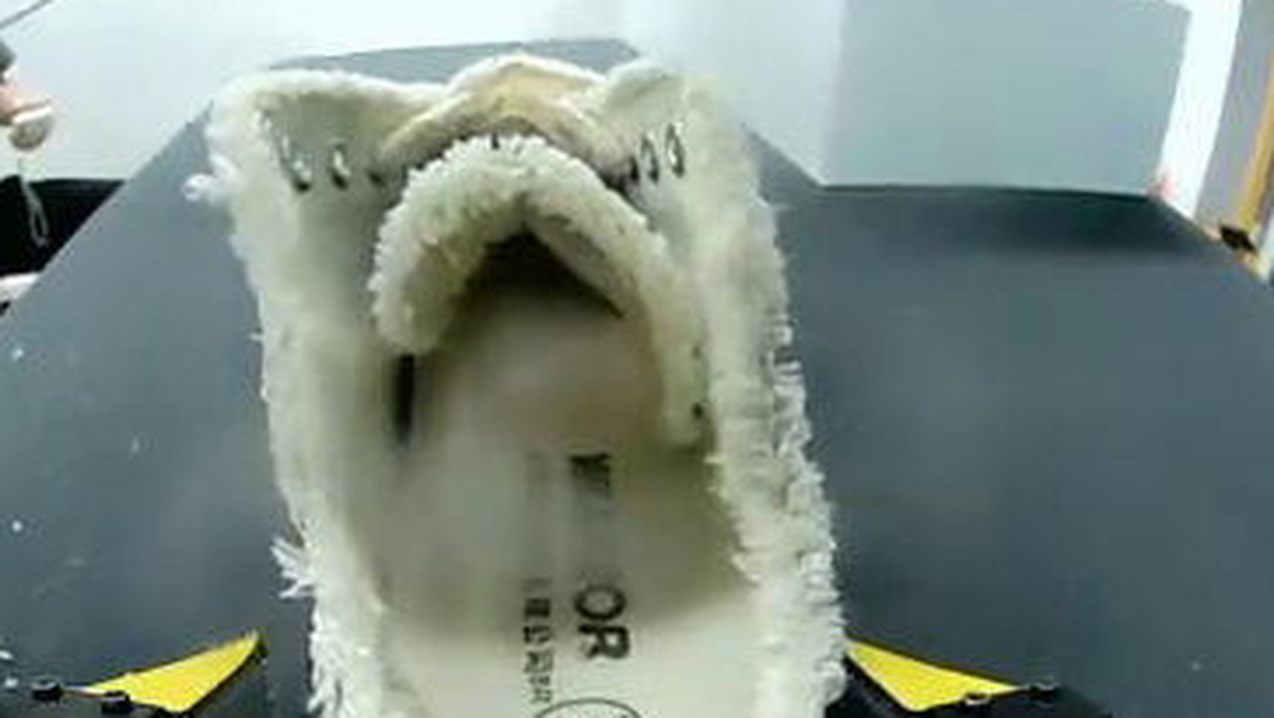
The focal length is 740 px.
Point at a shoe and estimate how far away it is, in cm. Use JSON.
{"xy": [467, 208], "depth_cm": 11.5}
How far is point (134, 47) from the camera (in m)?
1.178
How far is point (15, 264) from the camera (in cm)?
101.0
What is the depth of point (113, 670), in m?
0.131
